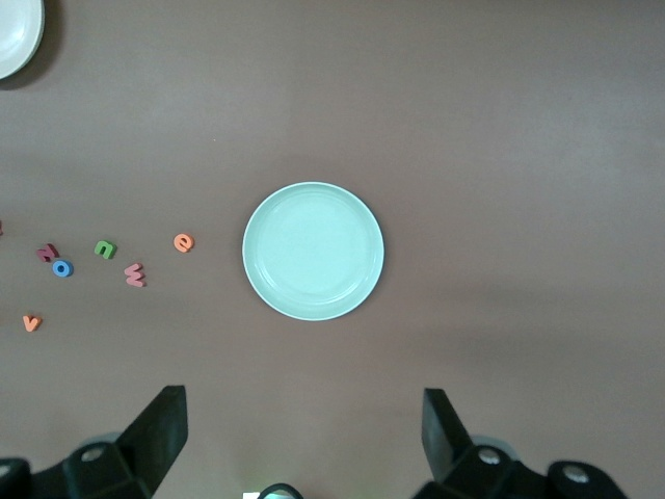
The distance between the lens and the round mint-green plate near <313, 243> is 58.3 cm.
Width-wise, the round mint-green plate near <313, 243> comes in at 19.6 cm.
